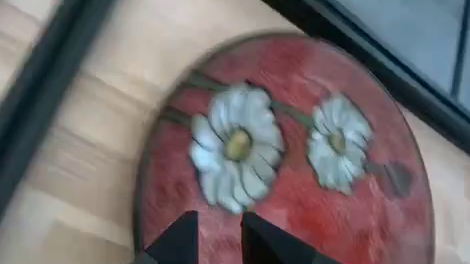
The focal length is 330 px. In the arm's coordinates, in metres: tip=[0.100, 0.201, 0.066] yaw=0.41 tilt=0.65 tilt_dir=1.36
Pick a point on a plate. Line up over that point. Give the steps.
Plate: pixel (302, 189)
Where the gripper would land: (159, 228)
Gap right in the image ≈ 0.097 m
Gap up in the image ≈ 0.025 m
Image right, in the arm's axes = (cos(yaw), sin(yaw)) = (cos(0.41), sin(0.41)) = (0.917, 0.399)
Image up, in the arm's axes = (-sin(yaw), cos(yaw)) = (-0.399, 0.917)
Move = gap right · image right + gap up · image up = 0.097 · (0.917, 0.399) + 0.025 · (-0.399, 0.917) = (0.079, 0.062) m
Target = tip + move = (0.100, 0.201) + (0.079, 0.062) = (0.179, 0.263) m
Length of the move = √(0.079² + 0.062²) = 0.100 m
Lined up to begin with (within 0.02 m)? 0.100 ≥ 0.02, so no
